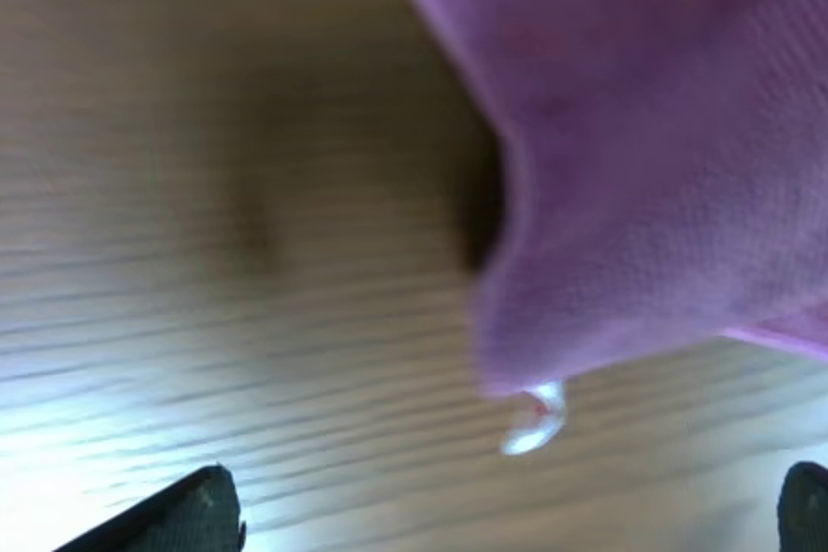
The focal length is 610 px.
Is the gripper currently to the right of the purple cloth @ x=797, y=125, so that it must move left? Nope.
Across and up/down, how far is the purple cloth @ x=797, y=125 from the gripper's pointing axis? Right: 4.9 cm and up: 5.5 cm.
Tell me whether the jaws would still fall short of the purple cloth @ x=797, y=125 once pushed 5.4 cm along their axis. Nope.
